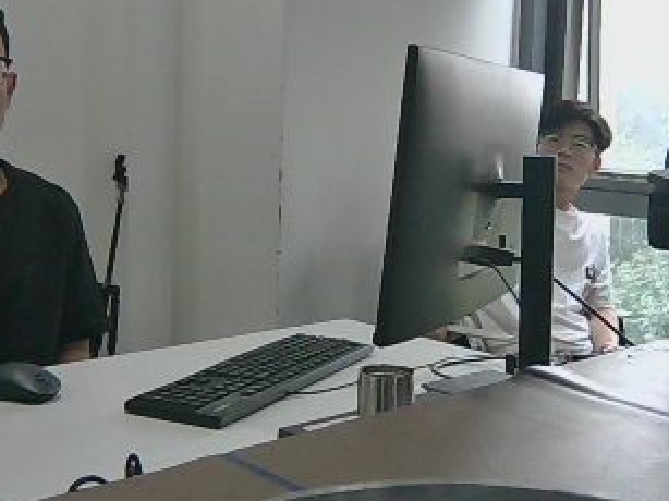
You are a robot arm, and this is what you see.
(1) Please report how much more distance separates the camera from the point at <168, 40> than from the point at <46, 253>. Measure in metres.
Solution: 0.99 m
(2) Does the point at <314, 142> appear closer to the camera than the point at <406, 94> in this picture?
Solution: No
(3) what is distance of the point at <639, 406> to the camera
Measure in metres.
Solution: 1.00 m
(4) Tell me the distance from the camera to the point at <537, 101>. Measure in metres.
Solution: 1.46 m
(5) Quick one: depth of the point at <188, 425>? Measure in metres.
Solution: 1.25 m
